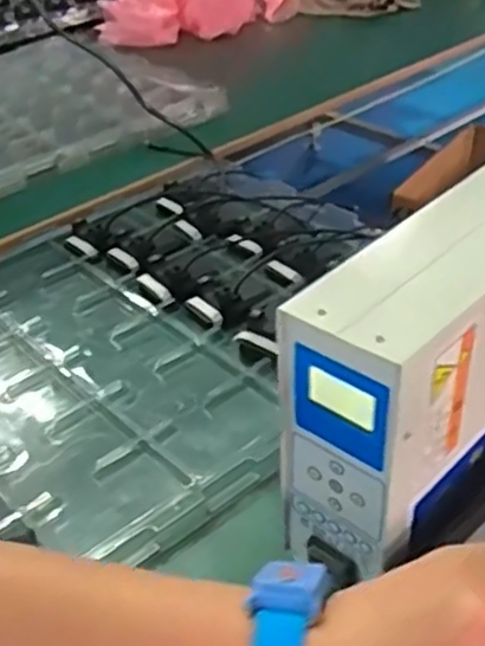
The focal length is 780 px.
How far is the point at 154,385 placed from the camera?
0.681 meters

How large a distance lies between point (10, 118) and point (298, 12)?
2.164 feet

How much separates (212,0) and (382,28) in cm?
36.8

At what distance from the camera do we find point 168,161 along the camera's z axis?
1011 mm

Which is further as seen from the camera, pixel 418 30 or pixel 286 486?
pixel 418 30

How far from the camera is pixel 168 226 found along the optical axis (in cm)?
84.9

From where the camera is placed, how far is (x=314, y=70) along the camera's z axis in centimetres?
148.2

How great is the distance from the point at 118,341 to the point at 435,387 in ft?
1.253

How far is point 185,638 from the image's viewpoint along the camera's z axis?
27.9 cm

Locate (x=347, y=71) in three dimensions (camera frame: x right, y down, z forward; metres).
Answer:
(0.197, -0.477, 1.509)

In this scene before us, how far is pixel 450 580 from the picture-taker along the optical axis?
26.1cm

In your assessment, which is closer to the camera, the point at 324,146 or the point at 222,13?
the point at 222,13

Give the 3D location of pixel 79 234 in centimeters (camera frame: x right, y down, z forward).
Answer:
(-17.8, -9.6, 84.6)

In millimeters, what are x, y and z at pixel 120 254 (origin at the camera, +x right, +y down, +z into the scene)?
(-133, -73, 841)

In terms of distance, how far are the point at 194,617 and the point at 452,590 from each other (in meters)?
0.091

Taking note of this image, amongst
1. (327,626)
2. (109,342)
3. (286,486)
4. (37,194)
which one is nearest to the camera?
(327,626)

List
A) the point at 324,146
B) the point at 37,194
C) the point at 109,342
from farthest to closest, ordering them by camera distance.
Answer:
the point at 324,146
the point at 37,194
the point at 109,342

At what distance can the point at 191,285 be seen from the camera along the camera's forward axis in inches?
30.15

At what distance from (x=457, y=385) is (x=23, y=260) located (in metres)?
0.543

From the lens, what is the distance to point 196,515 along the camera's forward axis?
1.831ft

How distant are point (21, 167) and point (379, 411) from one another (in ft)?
2.194

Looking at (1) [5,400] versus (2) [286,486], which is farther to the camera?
(1) [5,400]

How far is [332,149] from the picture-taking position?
236.6 centimetres
